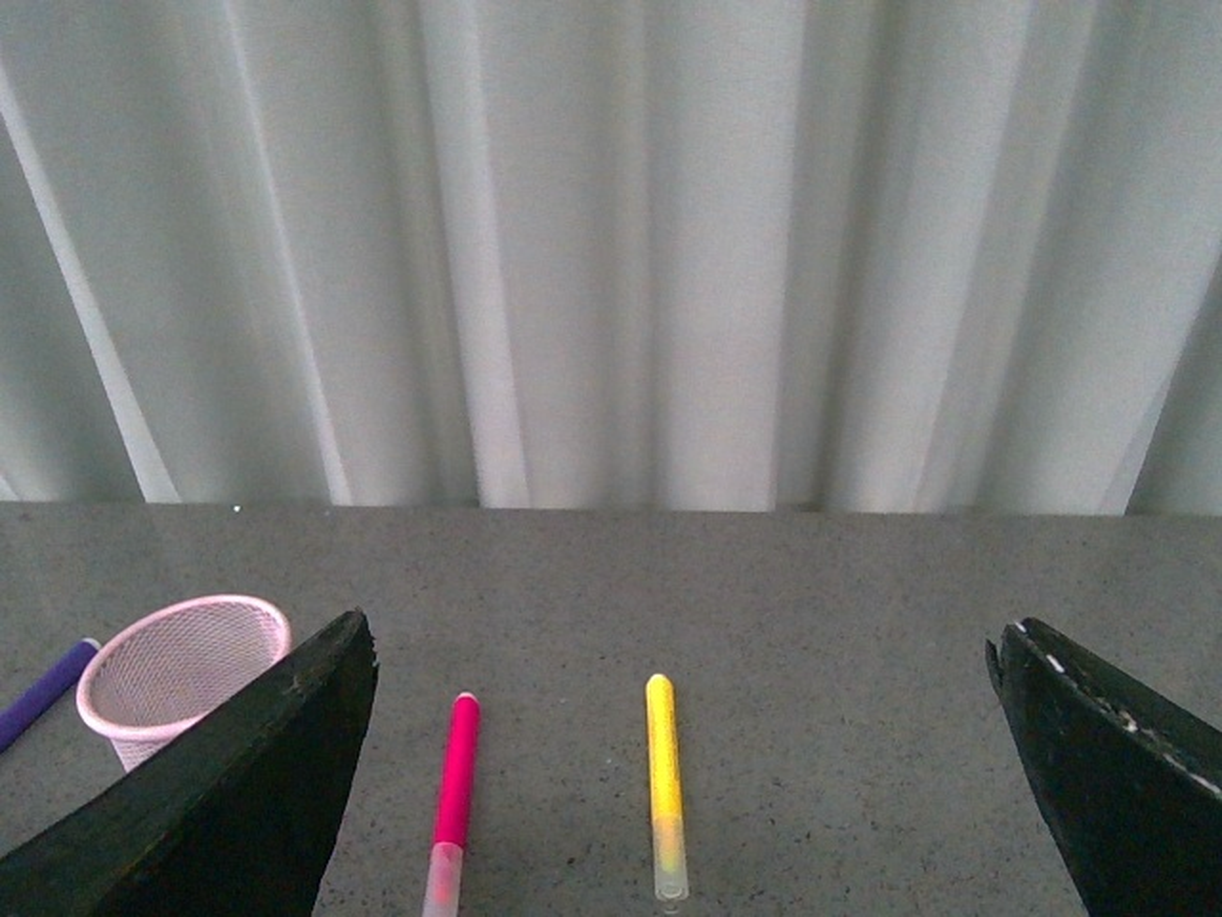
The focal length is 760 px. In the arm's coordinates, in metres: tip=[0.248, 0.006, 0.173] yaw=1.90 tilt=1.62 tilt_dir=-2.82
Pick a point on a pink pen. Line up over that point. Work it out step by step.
Pink pen: at (453, 786)
Going straight down, the gripper lands: below the picture
Gap right in the picture ≈ -0.098 m
Gap up in the picture ≈ 0.201 m
Picture right, in the arm's axes = (cos(yaw), sin(yaw)) = (cos(1.90), sin(1.90)) = (-0.323, 0.946)
Picture up, in the arm's axes = (-sin(yaw), cos(yaw)) = (-0.946, -0.323)
Move = gap right × picture right + gap up × picture up = -0.098 × (-0.323, 0.946) + 0.201 × (-0.946, -0.323) = (-0.158, -0.158) m
Goal = tip + move = (0.248, 0.006) + (-0.158, -0.158) = (0.090, -0.152) m
Distance to move = √((-0.158)² + (-0.158)²) = 0.223 m
Lined up already (within 0.02 m)? 0.223 ≥ 0.02, so no
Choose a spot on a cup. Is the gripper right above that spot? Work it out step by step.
Cup: at (176, 669)
Going straight down, the gripper lands: below the picture
Gap right in the picture ≈ -0.220 m
Gap up in the picture ≈ 0.197 m
Picture right, in the arm's axes = (cos(yaw), sin(yaw)) = (cos(1.90), sin(1.90)) = (-0.323, 0.946)
Picture up, in the arm's axes = (-sin(yaw), cos(yaw)) = (-0.946, -0.323)
Move = gap right × picture right + gap up × picture up = -0.220 × (-0.323, 0.946) + 0.197 × (-0.946, -0.323) = (-0.115, -0.272) m
Goal = tip + move = (0.248, 0.006) + (-0.115, -0.272) = (0.133, -0.266) m
Distance to move = √((-0.115)² + (-0.272)²) = 0.295 m
Lined up (within 0.02 m)? 0.295 ≥ 0.02, so no
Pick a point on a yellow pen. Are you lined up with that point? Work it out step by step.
Yellow pen: at (663, 778)
Going straight down, the gripper lands: below the picture
Gap right in the picture ≈ 0.012 m
Gap up in the picture ≈ 0.202 m
Picture right, in the arm's axes = (cos(yaw), sin(yaw)) = (cos(1.90), sin(1.90)) = (-0.323, 0.946)
Picture up, in the arm's axes = (-sin(yaw), cos(yaw)) = (-0.946, -0.323)
Move = gap right × picture right + gap up × picture up = 0.012 × (-0.323, 0.946) + 0.202 × (-0.946, -0.323) = (-0.195, -0.054) m
Goal = tip + move = (0.248, 0.006) + (-0.195, -0.054) = (0.053, -0.048) m
Distance to move = √((-0.195)² + (-0.054)²) = 0.202 m
Lined up (within 0.02 m)? 0.202 ≥ 0.02, so no
